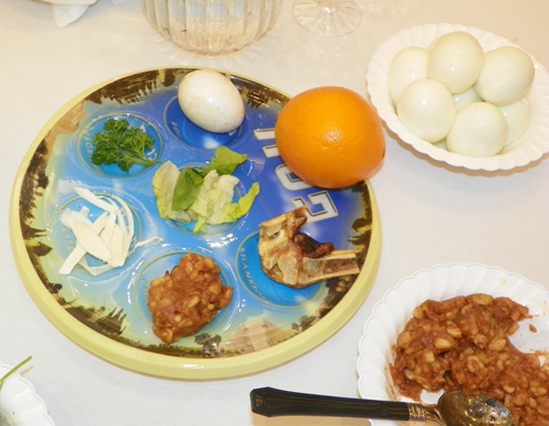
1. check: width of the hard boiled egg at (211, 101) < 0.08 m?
Yes.
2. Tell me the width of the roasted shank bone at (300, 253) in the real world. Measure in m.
Around 0.059 m.
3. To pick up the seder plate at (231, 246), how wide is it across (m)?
Around 0.273 m.
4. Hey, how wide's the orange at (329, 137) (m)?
Around 0.086 m.
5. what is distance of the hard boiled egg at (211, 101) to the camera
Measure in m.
Around 0.699 m.
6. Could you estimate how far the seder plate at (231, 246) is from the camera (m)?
Around 0.663 m.
